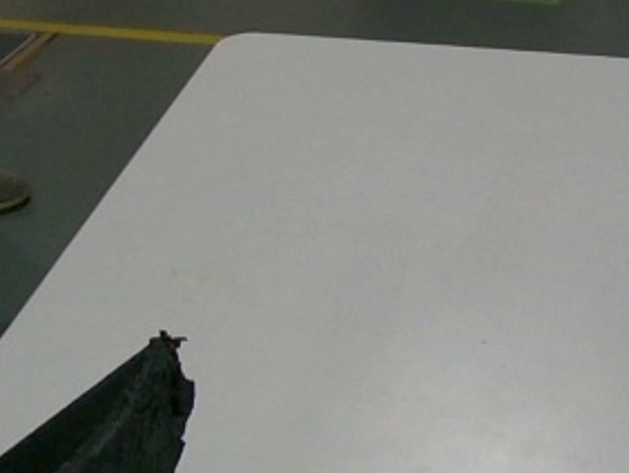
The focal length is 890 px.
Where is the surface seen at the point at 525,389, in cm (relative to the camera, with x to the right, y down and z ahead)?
(9.4, 6.8, 39.0)

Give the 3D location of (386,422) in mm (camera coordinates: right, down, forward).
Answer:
(31, 78, 380)

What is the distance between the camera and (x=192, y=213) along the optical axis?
53.4 centimetres

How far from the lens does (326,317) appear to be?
1.457ft

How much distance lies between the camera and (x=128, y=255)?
499 millimetres

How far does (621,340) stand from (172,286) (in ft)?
0.74

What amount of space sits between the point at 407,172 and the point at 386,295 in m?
0.13

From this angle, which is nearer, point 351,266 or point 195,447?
point 195,447

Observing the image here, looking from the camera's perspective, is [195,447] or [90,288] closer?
[195,447]

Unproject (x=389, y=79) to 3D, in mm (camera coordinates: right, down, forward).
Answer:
(57, -119, 672)

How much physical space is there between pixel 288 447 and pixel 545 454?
0.10 metres

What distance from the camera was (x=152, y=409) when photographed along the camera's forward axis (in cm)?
9.3

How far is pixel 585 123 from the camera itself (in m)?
0.60

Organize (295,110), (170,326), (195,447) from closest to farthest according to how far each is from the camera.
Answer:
1. (195,447)
2. (170,326)
3. (295,110)

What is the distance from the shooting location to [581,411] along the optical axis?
37.5 centimetres

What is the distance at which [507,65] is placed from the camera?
688 mm

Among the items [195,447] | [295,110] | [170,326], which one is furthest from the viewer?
[295,110]

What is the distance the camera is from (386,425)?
14.90 inches

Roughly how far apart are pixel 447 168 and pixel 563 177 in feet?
0.24

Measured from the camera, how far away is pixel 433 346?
1.379 feet

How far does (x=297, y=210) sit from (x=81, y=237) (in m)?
0.12

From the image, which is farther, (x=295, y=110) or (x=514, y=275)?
(x=295, y=110)
